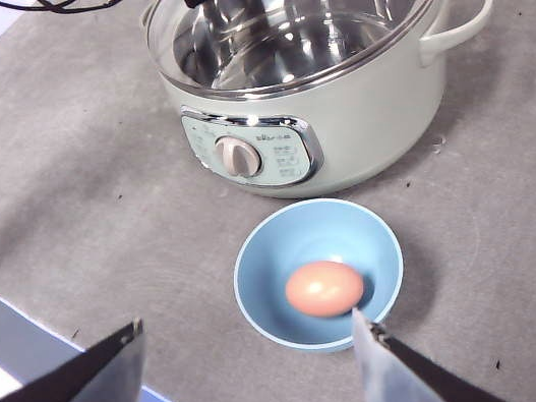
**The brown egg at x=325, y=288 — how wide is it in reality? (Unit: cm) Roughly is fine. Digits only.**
6

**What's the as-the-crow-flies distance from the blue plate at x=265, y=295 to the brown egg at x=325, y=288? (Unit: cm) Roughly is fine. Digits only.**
5

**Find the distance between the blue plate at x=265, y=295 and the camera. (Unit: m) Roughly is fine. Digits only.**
0.36

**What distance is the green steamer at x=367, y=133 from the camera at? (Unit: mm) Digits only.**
350

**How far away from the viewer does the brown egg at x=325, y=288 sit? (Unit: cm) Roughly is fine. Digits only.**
33

